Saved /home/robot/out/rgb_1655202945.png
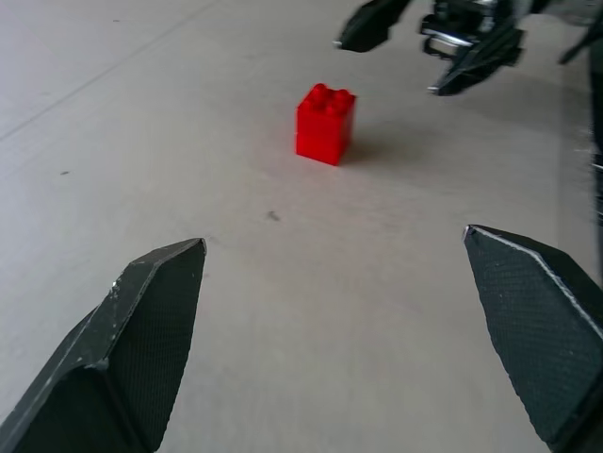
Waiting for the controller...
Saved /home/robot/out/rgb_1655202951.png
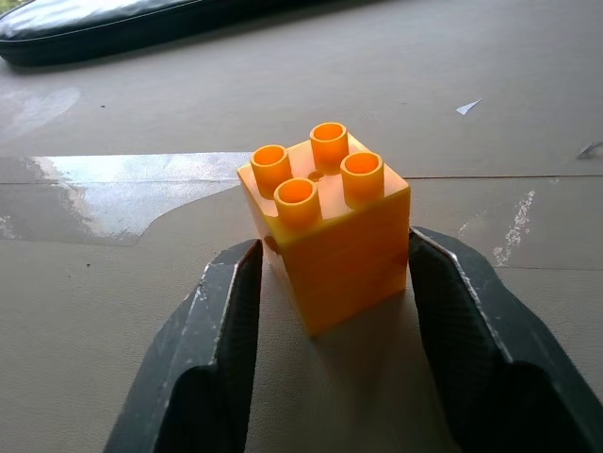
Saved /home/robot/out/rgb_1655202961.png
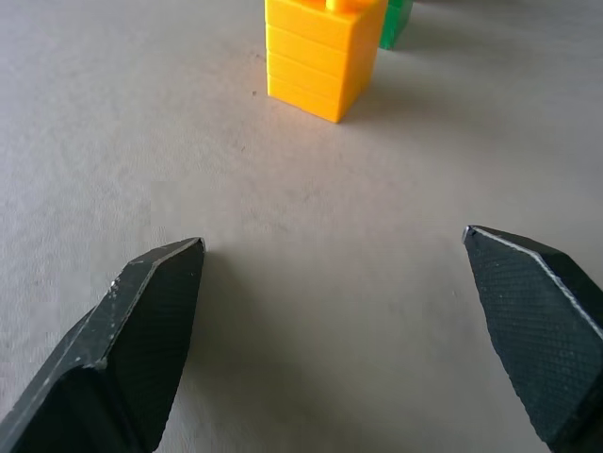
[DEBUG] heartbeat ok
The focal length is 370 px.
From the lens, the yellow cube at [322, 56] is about 11.8 cm away.
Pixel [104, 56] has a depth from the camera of 15.2 cm.
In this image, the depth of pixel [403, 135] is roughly 13.3 cm.
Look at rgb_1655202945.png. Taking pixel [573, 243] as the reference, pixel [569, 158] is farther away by 4.9 cm.
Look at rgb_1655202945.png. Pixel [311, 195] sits 23.3 cm from the camera.
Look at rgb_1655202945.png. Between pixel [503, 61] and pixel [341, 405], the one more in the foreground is pixel [341, 405].
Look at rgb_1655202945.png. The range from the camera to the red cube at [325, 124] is 23.4 cm.
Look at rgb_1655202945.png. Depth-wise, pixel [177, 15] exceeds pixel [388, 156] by 14.7 cm.
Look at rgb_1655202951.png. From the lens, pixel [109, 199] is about 16.1 cm away.
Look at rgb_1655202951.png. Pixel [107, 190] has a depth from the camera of 16.7 cm.
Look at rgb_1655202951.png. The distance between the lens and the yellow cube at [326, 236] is 8.3 cm.
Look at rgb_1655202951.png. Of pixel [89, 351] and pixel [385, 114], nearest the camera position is pixel [89, 351].
